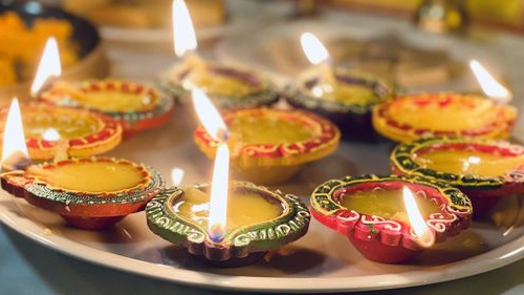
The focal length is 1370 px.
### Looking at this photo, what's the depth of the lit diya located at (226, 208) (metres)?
Around 0.58 m.

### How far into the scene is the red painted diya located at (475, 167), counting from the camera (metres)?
Around 0.65 m.

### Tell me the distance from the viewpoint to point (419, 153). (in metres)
Around 0.66 m.

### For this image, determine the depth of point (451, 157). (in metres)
Around 0.66 m.

